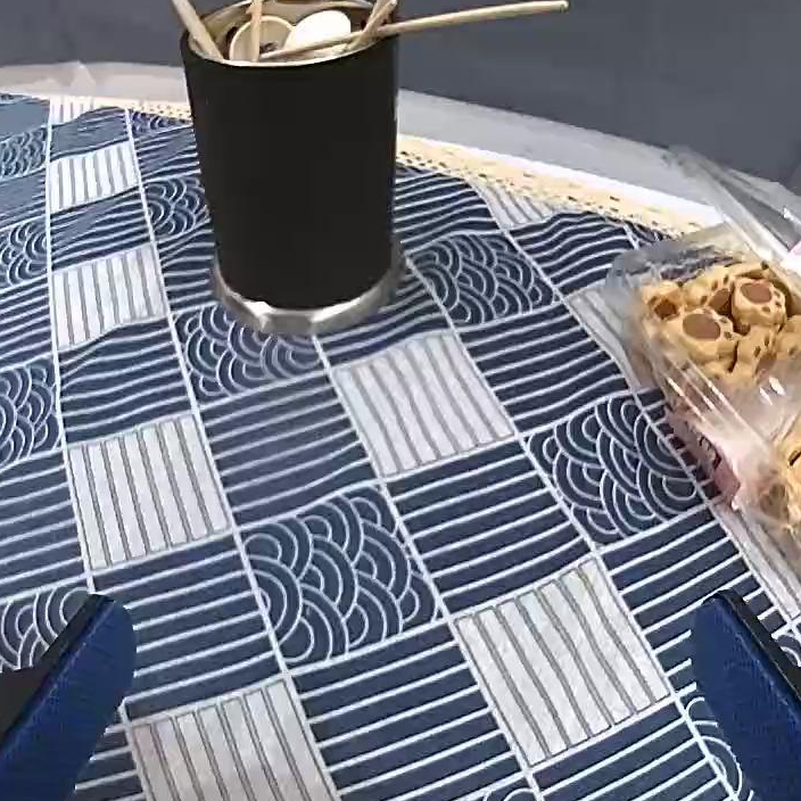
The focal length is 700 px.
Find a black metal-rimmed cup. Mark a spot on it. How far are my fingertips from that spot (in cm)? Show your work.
Where the fingertips would meet: pixel (409, 600), depth ≈ 12.9 cm
Black metal-rimmed cup: pixel (294, 140), depth ≈ 29.8 cm
Ahead = object depth - fingertip depth = 29.8 - 12.9 = 16.9 cm
Right of the fingertips ≈ -5.0 cm
Down from the fingertips ≈ -15.7 cm
Distance = √(ahead² + right² + down²) = √(16.9² + (-5.0)² + (-15.7)²) = 23.6 cm
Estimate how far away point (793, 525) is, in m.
0.287
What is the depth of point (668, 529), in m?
0.317
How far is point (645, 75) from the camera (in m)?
0.457
